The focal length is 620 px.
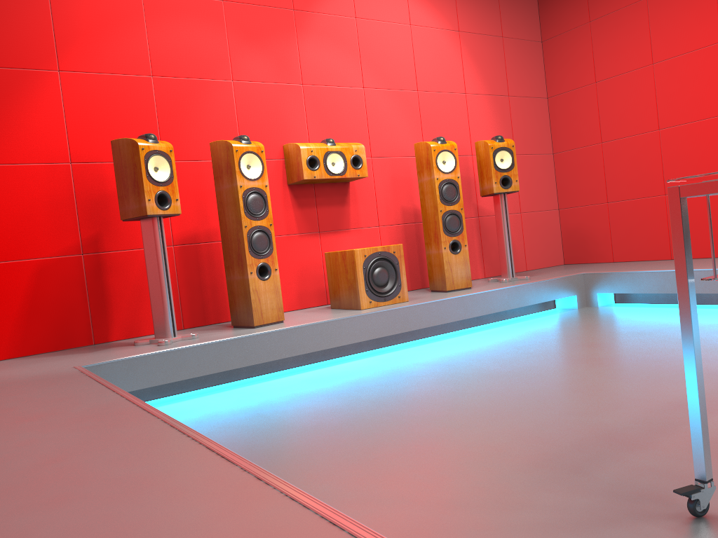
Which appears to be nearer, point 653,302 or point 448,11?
point 653,302

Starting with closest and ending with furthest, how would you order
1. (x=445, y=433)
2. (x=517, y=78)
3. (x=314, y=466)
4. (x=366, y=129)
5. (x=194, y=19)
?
1. (x=314, y=466)
2. (x=445, y=433)
3. (x=194, y=19)
4. (x=366, y=129)
5. (x=517, y=78)

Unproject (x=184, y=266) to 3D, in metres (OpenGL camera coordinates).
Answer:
(-1.04, 0.01, -3.71)

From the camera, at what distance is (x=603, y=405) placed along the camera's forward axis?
2.09 metres

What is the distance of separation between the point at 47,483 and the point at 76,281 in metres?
2.43

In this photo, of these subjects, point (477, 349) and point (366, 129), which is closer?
point (477, 349)

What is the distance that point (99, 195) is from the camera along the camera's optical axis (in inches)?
136

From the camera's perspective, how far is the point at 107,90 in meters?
3.50

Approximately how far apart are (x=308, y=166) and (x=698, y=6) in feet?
9.91

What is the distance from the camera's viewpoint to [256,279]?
11.0 feet

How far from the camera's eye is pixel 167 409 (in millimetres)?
2767

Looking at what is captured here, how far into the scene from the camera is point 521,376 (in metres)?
2.64

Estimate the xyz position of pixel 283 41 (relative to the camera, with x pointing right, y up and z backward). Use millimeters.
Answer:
(-499, 1507, -4119)

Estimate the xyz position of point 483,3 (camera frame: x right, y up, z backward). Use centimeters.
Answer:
(103, 221, -515)

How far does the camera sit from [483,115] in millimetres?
5112

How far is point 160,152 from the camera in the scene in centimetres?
311

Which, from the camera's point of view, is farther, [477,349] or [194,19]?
[194,19]

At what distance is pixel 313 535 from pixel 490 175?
3.89m

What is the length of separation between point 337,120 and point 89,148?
1655 mm

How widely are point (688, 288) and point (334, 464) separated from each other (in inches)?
42.2

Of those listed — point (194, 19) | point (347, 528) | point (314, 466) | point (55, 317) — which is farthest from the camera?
point (194, 19)

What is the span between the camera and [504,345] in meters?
3.38

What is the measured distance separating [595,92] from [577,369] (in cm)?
331
